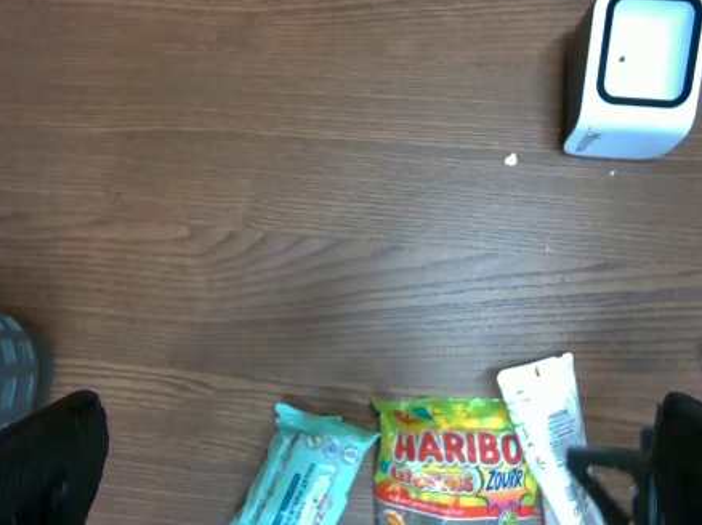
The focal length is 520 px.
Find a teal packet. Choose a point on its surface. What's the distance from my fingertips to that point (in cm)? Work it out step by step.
Where the fingertips would meet: at (367, 422), depth ≈ 9.5 cm
Teal packet: at (297, 495), depth ≈ 38.9 cm
Forward = object depth − fingertip depth = 38.9 − 9.5 = 29.4 cm
Right of the fingertips ≈ -5.5 cm
Down from the fingertips ≈ 16.0 cm
Total distance = √(forward² + right² + down²) = √(29.4² + (-5.5)² + 16.0²) = 33.9 cm
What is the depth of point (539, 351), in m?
0.438
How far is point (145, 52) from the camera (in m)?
0.488
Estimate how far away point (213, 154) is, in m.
0.471
